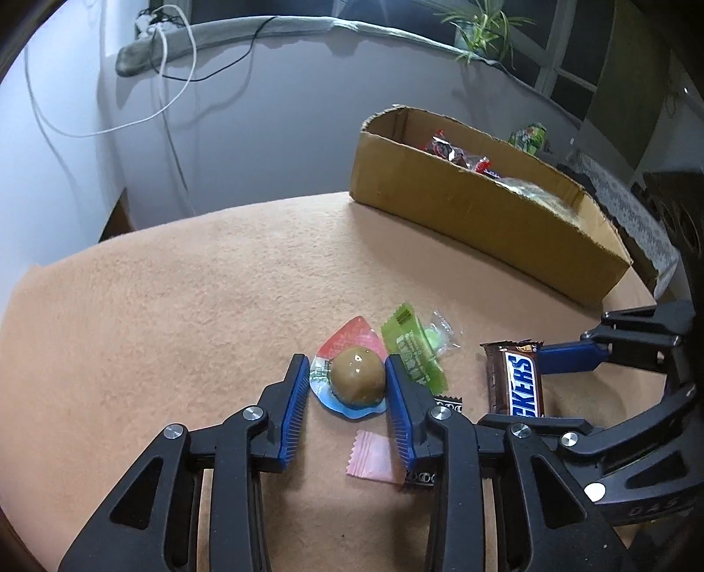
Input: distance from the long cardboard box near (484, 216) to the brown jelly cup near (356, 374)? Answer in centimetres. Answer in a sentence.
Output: The distance from the long cardboard box near (484, 216) to the brown jelly cup near (356, 374) is 14.2 cm.
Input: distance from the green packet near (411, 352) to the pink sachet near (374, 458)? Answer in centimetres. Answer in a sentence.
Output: The distance from the green packet near (411, 352) to the pink sachet near (374, 458) is 5.2 cm.
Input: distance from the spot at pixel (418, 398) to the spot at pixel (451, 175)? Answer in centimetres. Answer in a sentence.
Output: The distance from the spot at pixel (418, 398) to the spot at pixel (451, 175) is 13.9 cm.
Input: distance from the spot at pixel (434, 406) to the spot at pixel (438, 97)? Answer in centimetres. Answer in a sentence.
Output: The distance from the spot at pixel (434, 406) to the spot at pixel (438, 97) is 71.6 cm.
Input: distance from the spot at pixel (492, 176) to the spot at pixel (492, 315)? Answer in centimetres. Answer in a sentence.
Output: The distance from the spot at pixel (492, 176) to the spot at pixel (492, 315) is 19.2 cm.
